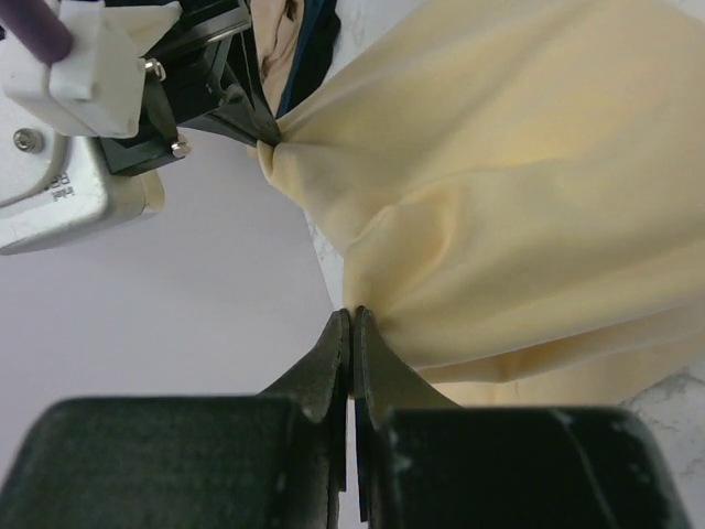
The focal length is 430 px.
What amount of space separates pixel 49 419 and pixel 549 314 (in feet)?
0.51

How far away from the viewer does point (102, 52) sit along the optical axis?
3.75 inches

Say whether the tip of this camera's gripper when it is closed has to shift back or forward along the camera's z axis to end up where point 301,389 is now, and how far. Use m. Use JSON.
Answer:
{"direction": "back", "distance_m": 0.067}

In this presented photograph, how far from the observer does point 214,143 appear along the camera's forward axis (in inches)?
25.12

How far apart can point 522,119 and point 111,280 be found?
46.4 cm

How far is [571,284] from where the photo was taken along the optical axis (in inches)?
6.33

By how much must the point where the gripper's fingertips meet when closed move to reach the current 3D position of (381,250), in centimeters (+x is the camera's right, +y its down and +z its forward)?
(1.1, -2.5, 2.5)

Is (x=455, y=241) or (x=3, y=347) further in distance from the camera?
(x=3, y=347)

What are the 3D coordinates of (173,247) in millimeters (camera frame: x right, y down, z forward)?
(-231, -24, 536)

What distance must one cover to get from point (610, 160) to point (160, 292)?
0.47m

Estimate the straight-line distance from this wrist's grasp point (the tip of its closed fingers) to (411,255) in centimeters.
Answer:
4.1

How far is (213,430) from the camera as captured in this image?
3.3 cm

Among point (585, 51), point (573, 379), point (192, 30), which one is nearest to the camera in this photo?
point (192, 30)

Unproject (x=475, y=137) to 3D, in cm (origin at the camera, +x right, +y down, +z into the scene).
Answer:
(5.9, -6.6, 22.0)

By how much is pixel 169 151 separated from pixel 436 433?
0.11m

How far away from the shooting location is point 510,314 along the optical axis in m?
0.16

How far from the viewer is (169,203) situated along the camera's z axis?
1.844 ft

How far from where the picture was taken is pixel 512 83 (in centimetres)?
21.6

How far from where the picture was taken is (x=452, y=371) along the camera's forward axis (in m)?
0.18

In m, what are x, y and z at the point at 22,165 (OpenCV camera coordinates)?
(-0.080, -0.024, 0.101)

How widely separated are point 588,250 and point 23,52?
17.6cm

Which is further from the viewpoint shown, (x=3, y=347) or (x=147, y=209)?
(x=3, y=347)

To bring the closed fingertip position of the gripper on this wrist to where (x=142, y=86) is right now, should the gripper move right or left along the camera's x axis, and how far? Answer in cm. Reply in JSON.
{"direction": "left", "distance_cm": 5.4}

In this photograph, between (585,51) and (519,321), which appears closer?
(519,321)

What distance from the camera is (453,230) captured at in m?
0.18

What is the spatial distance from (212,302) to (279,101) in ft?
0.88

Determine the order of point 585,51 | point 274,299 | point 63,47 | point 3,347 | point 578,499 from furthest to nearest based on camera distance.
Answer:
point 274,299 → point 3,347 → point 585,51 → point 63,47 → point 578,499
